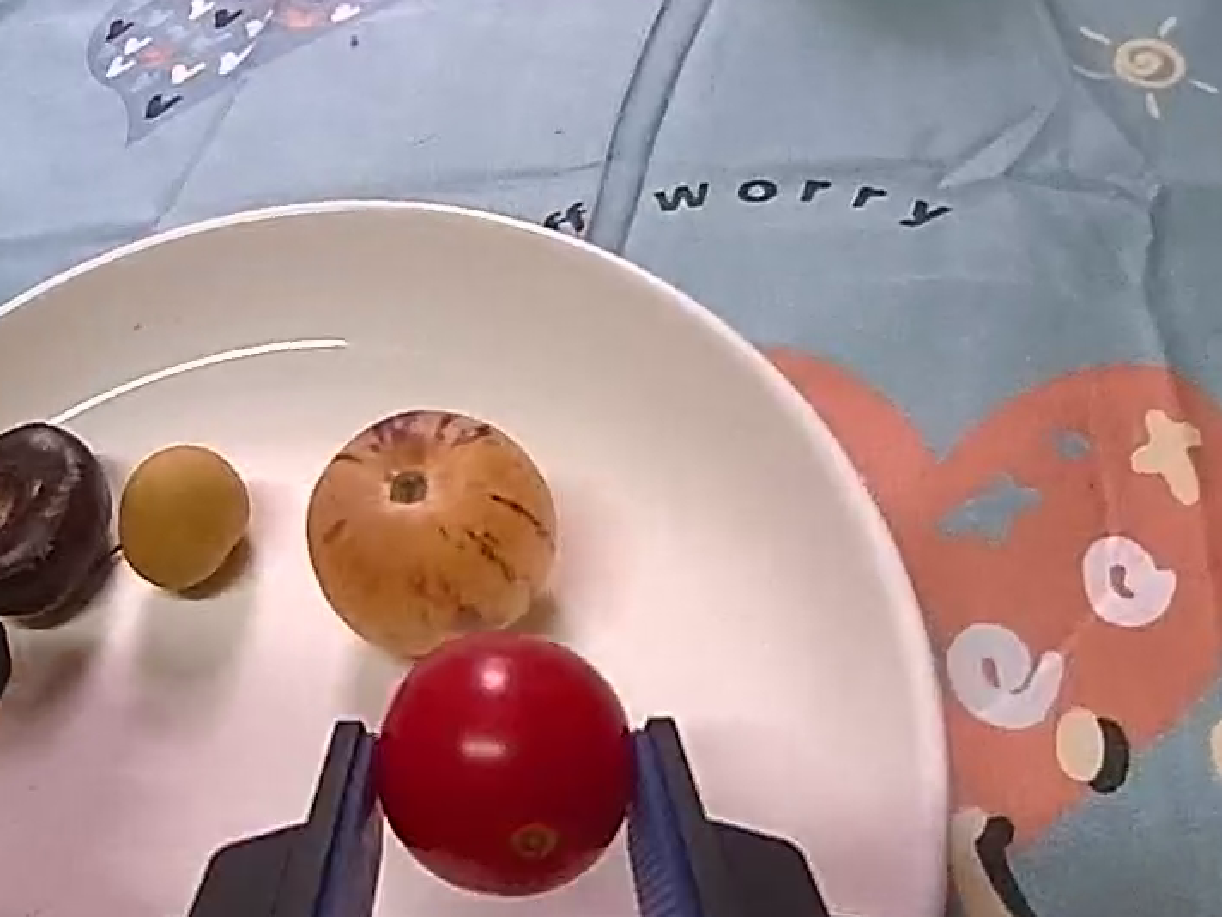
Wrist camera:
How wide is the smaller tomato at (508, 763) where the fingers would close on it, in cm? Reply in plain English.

The smaller tomato at (508, 763) measures 2.8 cm across.

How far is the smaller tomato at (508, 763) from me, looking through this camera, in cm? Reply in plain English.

The smaller tomato at (508, 763) is at a depth of 10.8 cm.

